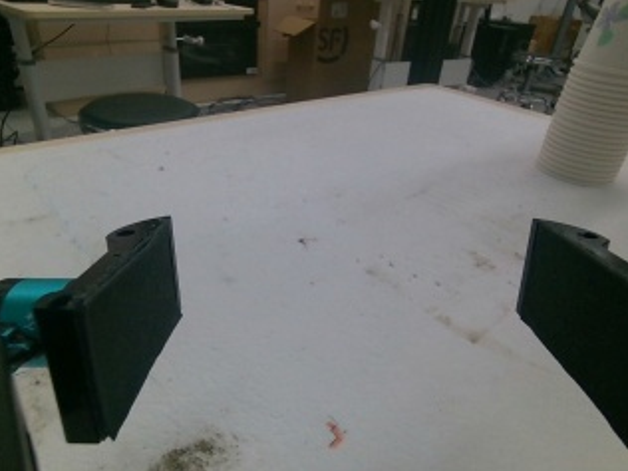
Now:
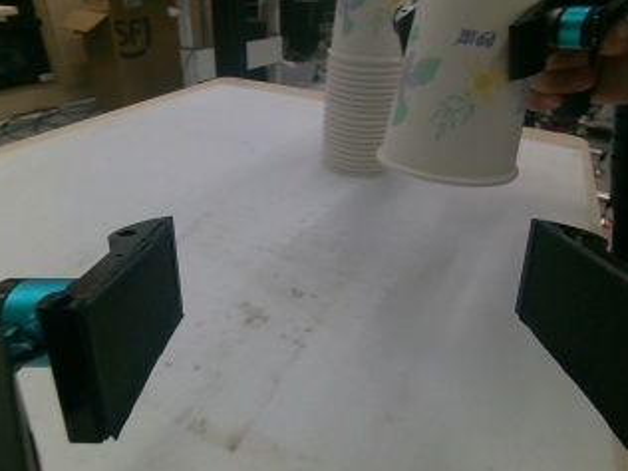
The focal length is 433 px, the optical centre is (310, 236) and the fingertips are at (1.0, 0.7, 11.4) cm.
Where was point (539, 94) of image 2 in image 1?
out of view
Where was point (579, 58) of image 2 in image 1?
out of view
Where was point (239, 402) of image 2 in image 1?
[476, 314]
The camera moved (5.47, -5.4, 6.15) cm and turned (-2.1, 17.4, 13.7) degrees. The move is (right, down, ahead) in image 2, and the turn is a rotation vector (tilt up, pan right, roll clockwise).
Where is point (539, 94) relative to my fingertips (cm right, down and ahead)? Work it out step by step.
Match in image 1: out of view, so can't triangulate
Estimated depth ≈ 26.1 cm
Right of the camera ≈ 14.0 cm
Down from the camera ≈ -8.6 cm
From the fingertips = (right, down, depth) - fingertips = (14.0, -8.6, 26.1) - (1.0, 0.7, 11.4) = (13.0, -9.3, 14.7) cm
Would the fingertips close on that exact spot? no
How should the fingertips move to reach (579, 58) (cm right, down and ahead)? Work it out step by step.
Match in image 1: out of view, so can't triangulate
Estimated depth ≈ 23.2 cm
Right of the camera ≈ 14.6 cm
Down from the camera ≈ -9.6 cm
From the fingertips = (right, down, depth) - fingertips = (14.6, -9.6, 23.2) - (1.0, 0.7, 11.4) = (13.6, -10.3, 11.8) cm
Would the fingertips close on that exact spot? no
